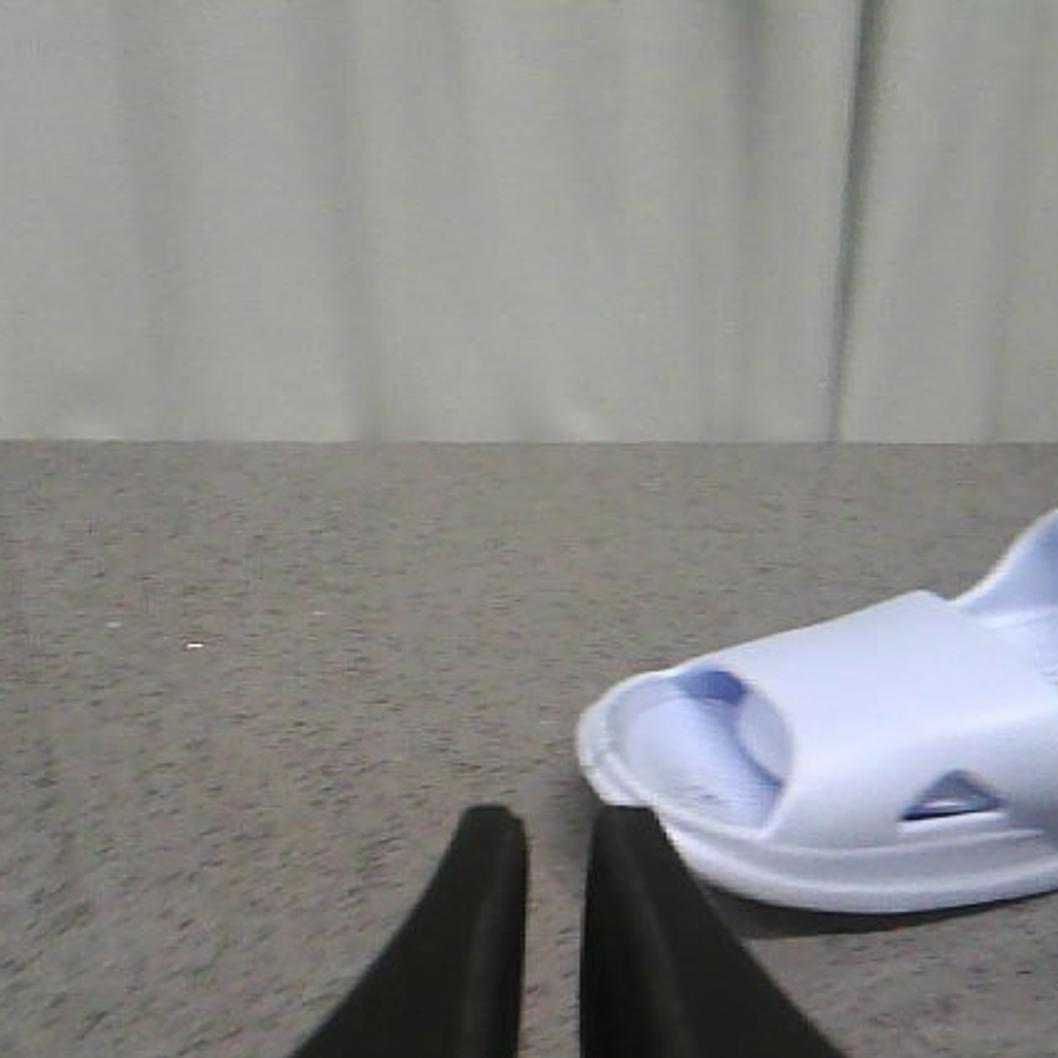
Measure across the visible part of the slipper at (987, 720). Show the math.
True size ≈ 8.4 cm
Edges: (954, 601), (1035, 892)
Size in pixels = √((1035 - 954)² + (892 - 601)²) = 302 px
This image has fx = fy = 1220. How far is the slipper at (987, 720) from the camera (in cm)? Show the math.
Depth = focal length × true size / size in pixels = 1220 × 8.4 / 302 = 33.9 cm
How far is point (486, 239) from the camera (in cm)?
60.5
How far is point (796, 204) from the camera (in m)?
0.62
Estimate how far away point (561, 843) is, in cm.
34.8
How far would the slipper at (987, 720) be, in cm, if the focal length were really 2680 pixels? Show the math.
Depth = focal length × true size / size in pixels = 2680 × 8.4 / 302 = 74.5 cm
